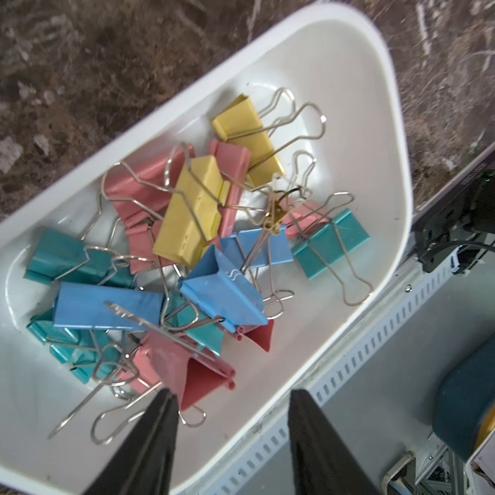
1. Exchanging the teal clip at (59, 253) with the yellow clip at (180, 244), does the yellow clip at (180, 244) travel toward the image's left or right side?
Left
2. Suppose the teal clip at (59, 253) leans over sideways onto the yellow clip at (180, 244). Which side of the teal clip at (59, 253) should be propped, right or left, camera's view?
Right
